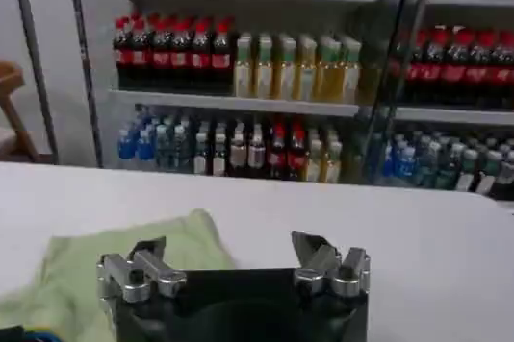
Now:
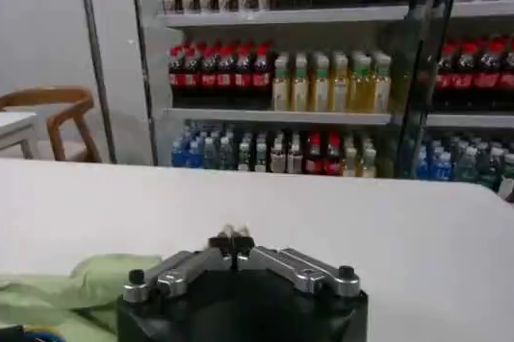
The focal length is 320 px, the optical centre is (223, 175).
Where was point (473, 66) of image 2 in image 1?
[441, 58]
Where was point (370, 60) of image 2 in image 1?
[339, 45]
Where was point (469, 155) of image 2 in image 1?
[431, 150]
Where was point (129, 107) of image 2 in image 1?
[68, 87]
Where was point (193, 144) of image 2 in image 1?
[144, 133]
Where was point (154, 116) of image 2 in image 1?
[96, 99]
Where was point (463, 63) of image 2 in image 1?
[432, 54]
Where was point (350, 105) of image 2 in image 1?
[317, 94]
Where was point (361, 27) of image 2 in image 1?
[328, 9]
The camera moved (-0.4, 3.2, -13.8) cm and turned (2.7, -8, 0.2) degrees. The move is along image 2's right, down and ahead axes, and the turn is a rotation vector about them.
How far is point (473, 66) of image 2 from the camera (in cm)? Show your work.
Same point in image 1: (441, 58)
Lens distortion: small
With the camera's turn undone = (441, 58) rotated by (-2.7, 8, -0.2) degrees = (509, 62)
Parallax in x = 509 - 473 = 36 px
Pixels from centre = 509 - 223 = 286 px
Depth = (focal length · move right - pixels from centre · move ahead) / parallax = (320 · (-0.4) - 286 · (-13.8)) / 36 = (-128 - (-3946.8)) / 36 = 3818.8 / 36 = 106.1 cm
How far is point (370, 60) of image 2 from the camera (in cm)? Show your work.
Same point in image 1: (339, 45)
Lens distortion: small
With the camera's turn undone = (339, 45) rotated by (-2.7, 8, -0.2) degrees = (389, 54)
Parallax in x = 389 - 370 = 19 px
Pixels from centre = 389 - 223 = 166 px
Depth = (focal length · move right - pixels from centre · move ahead) / parallax = (320 · (-0.4) - 166 · (-13.8)) / 19 = (-128 - (-2290.8)) / 19 = 2162.8 / 19 = 113.8 cm
